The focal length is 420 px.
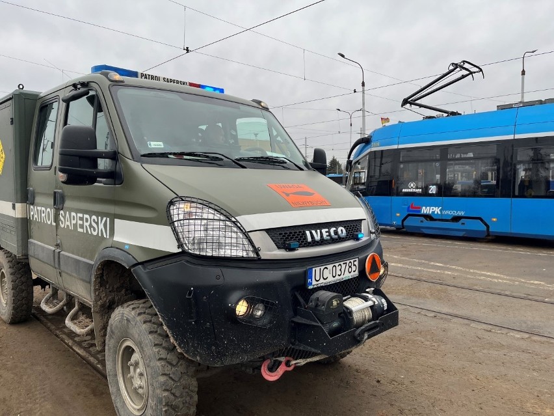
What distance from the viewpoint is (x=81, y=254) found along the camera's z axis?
127 inches

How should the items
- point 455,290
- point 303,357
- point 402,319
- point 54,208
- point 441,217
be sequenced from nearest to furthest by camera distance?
point 303,357 < point 54,208 < point 402,319 < point 455,290 < point 441,217

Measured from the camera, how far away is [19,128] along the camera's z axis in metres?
4.27

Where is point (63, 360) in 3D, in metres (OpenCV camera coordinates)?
(-2.05, 1.46, 4.01)

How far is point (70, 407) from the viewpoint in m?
3.17

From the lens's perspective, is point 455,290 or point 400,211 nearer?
point 455,290

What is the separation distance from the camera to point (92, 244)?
3.08 meters

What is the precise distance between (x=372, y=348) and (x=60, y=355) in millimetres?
3111

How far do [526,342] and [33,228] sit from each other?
5.18 meters

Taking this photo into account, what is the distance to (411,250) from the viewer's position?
34.5 feet

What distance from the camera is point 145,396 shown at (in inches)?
101

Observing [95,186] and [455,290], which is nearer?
[95,186]

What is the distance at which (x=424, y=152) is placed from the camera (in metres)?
12.7

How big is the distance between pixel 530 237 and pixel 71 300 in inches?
419

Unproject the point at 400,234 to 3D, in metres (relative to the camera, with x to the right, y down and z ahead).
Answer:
(4.27, 0.90, 14.41)

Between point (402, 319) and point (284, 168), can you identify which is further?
point (402, 319)

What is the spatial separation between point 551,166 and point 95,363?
35.5 ft

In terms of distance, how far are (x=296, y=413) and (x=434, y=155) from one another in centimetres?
1088

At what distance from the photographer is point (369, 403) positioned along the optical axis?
319cm

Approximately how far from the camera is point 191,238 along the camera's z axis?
2.32 meters

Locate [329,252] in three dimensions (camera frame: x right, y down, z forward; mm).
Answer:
(342, 286, 2697)

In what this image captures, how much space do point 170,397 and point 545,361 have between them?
3495mm

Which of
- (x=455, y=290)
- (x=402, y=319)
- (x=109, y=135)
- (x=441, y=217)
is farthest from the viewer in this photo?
(x=441, y=217)
